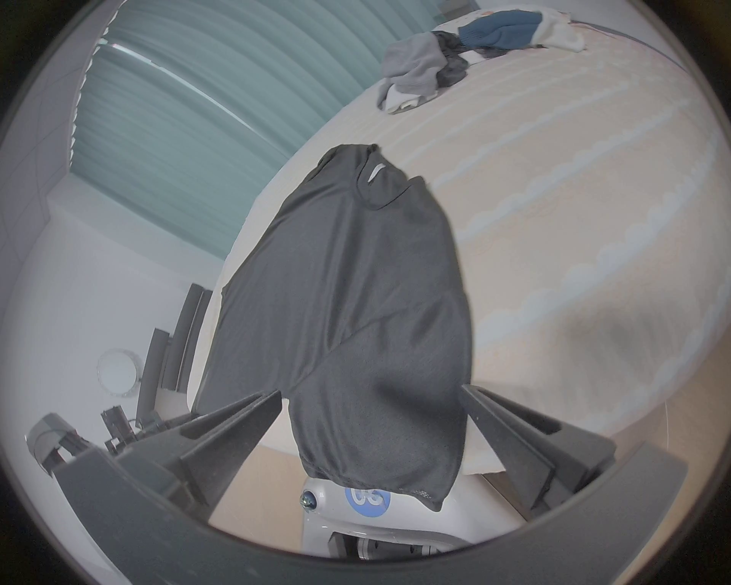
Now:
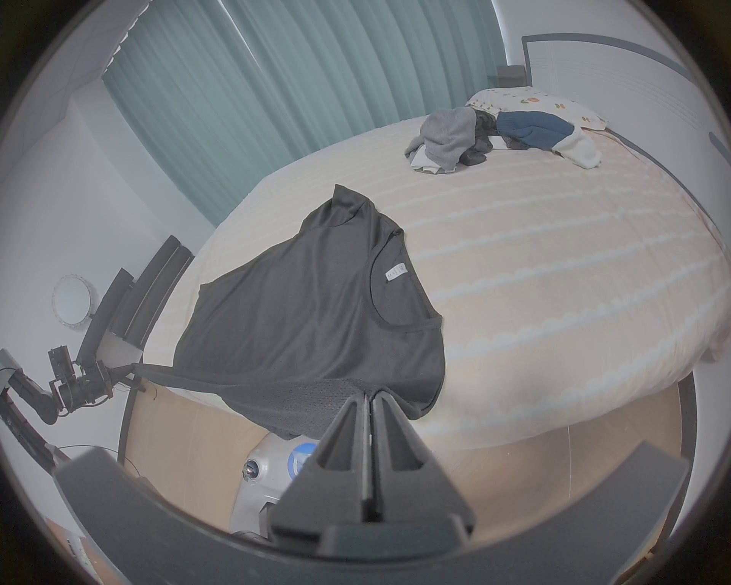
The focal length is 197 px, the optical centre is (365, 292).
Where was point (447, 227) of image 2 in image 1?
[455, 142]
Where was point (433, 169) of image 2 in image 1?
[413, 101]
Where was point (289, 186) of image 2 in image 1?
[277, 192]
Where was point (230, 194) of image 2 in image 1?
[232, 226]
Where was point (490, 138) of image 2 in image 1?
[462, 55]
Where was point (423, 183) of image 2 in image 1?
[407, 118]
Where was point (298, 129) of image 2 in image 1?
[271, 140]
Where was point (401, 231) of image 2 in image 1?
[397, 169]
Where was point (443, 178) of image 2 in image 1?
[428, 105]
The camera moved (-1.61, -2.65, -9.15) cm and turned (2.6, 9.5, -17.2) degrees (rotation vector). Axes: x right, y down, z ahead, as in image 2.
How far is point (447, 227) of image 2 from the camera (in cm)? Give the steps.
Same point in image 1: (455, 142)
Lens distortion: too large to triangulate
Depth ≈ 30.5 cm
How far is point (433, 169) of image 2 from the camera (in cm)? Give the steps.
Same point in image 1: (413, 101)
Lens distortion: too large to triangulate
Depth ≈ 41.2 cm
